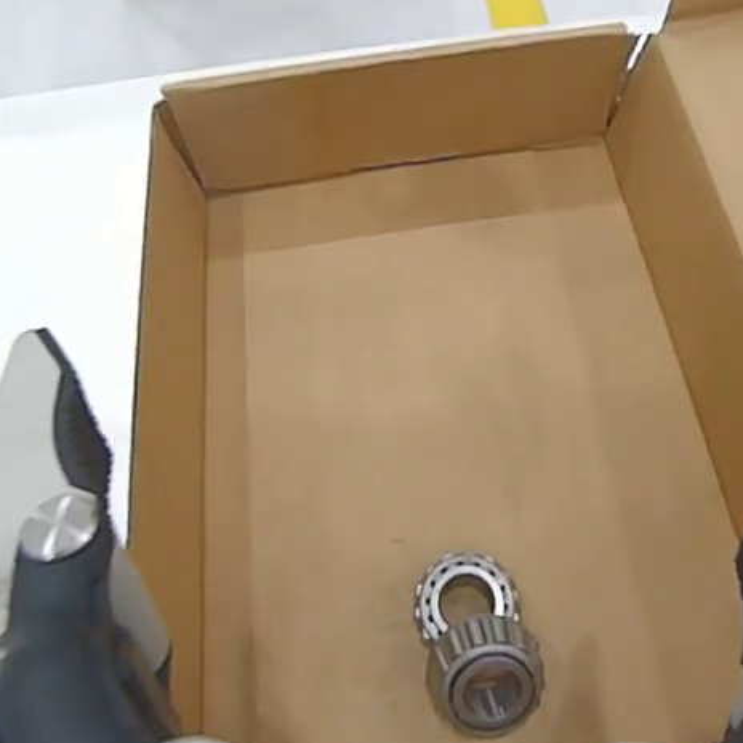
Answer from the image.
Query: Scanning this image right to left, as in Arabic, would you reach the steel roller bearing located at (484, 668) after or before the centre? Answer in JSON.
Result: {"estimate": "before"}
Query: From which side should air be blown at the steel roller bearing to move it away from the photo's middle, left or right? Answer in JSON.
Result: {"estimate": "left"}
